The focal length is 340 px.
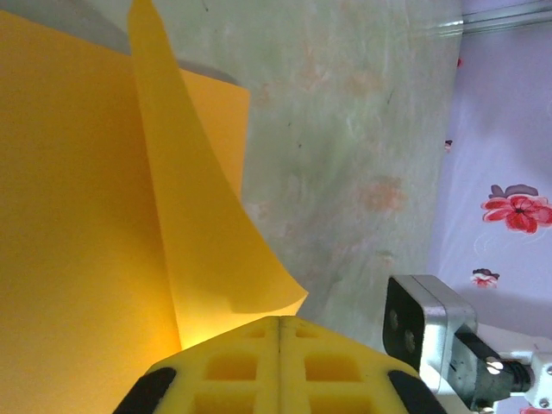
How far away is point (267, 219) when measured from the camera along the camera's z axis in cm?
18.4

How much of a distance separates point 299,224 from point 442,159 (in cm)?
53.2

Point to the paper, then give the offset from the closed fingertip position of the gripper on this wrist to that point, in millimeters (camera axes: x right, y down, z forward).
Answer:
(78, 216), offset (-60, -27, 6)

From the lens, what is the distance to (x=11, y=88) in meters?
0.084

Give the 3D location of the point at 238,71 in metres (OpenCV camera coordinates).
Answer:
(-0.017, -0.061, 0.151)

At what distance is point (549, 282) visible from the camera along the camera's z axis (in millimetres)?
573

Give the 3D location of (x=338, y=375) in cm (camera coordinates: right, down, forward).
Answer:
(1.3, 3.6, 7.2)

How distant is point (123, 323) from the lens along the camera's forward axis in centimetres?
11.8

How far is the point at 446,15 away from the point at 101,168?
58.8cm

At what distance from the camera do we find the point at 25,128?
0.087 m

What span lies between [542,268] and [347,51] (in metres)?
0.577

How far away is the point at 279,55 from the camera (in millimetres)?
174

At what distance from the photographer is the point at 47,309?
0.317ft

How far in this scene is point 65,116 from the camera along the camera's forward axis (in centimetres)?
9.5

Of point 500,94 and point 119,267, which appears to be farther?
point 500,94

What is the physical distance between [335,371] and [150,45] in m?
0.100

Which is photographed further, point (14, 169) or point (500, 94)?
point (500, 94)

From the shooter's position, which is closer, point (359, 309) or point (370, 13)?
point (370, 13)
